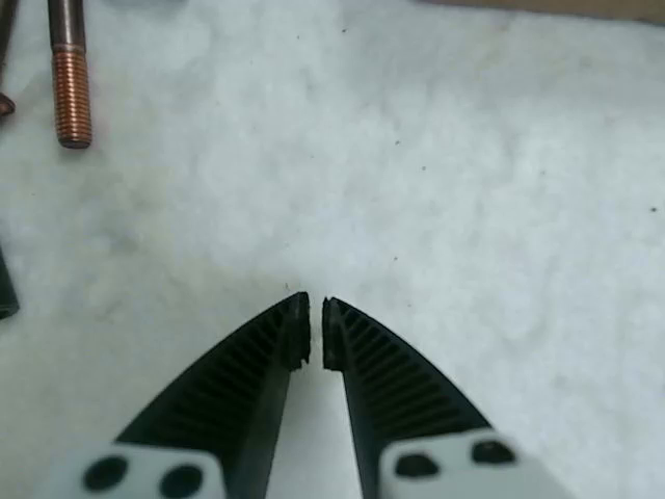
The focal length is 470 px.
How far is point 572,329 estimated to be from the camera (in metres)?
0.13

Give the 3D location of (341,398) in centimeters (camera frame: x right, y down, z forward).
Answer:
(0.0, 4.1, 13.0)

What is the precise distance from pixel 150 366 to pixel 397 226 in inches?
3.19

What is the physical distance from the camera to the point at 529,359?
0.422ft

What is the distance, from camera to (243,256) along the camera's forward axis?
0.14 metres

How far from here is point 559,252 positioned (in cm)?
13.2

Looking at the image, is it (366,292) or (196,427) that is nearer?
(196,427)

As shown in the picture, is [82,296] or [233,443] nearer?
[233,443]

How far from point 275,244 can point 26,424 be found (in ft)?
0.28

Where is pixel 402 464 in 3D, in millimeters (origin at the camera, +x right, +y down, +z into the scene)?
(10, 35, 76)

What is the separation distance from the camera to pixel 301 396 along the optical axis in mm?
130

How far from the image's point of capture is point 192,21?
0.15 metres

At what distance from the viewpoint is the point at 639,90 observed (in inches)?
5.37

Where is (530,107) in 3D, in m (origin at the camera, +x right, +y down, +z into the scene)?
(0.055, -0.042, 0.137)

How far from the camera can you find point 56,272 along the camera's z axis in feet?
0.45

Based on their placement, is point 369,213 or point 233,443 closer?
point 233,443

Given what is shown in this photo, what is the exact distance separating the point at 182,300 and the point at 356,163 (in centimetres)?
6.4

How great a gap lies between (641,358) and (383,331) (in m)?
0.07

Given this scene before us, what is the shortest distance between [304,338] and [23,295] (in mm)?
87

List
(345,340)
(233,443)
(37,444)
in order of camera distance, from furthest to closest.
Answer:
(37,444) → (345,340) → (233,443)

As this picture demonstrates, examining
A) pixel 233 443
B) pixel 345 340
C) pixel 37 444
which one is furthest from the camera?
pixel 37 444

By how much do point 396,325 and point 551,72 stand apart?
0.286ft

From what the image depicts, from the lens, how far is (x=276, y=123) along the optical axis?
5.54 inches
